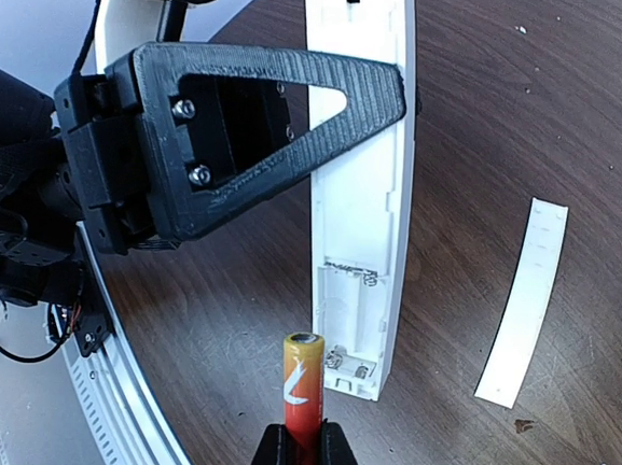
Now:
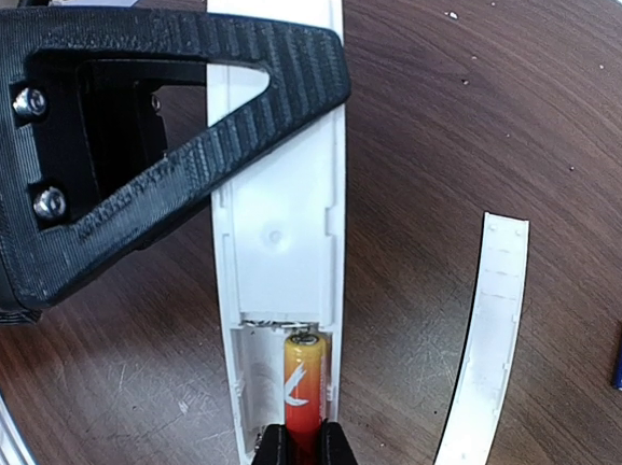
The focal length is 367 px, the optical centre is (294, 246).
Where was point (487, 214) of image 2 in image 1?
[535, 199]
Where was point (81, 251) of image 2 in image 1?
moved
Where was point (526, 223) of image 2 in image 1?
[566, 209]
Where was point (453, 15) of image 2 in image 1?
[522, 30]
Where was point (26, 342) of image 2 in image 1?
[153, 282]
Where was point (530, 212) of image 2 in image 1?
[571, 201]
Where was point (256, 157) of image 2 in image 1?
moved
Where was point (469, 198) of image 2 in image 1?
[522, 186]
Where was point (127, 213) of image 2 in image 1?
moved
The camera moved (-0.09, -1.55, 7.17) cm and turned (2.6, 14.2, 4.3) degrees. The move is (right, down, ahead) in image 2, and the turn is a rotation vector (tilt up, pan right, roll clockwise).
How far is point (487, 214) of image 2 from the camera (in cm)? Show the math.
In image 1: (535, 199)
Lens distortion: too large to triangulate
Depth by eye: about 19.9 cm
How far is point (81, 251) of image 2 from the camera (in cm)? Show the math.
In image 1: it moved, so can't triangulate
Depth by eye: about 6.2 cm
